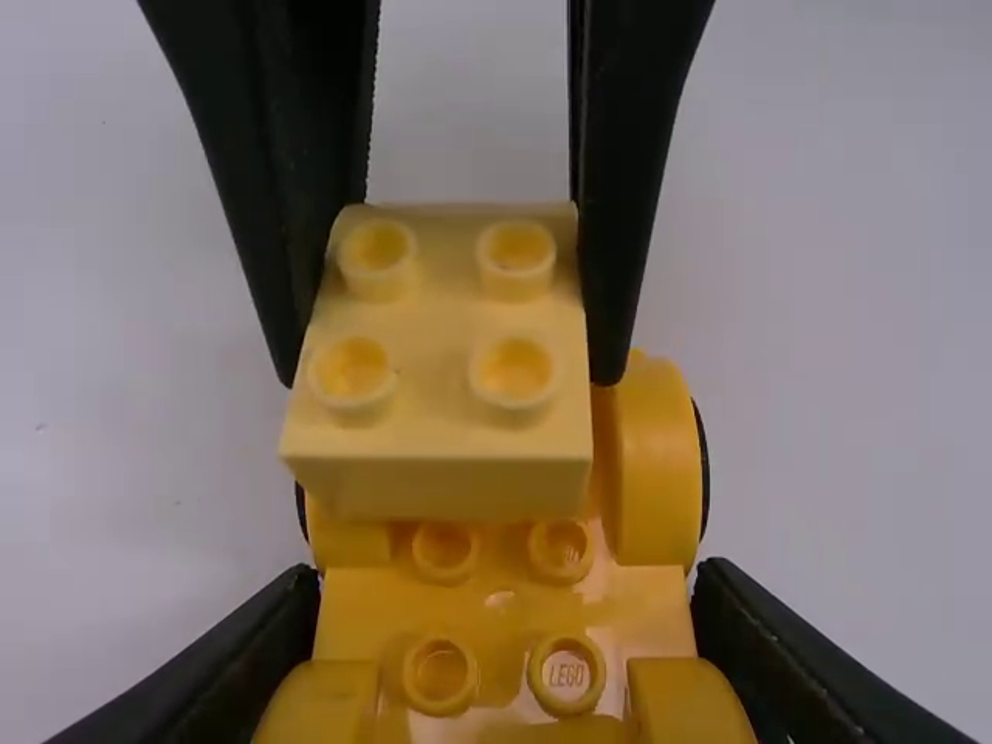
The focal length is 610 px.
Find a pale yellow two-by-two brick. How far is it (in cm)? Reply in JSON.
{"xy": [440, 440], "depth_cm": 6.2}
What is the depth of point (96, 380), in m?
0.128
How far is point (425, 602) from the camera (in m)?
0.080
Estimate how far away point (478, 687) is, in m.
0.075
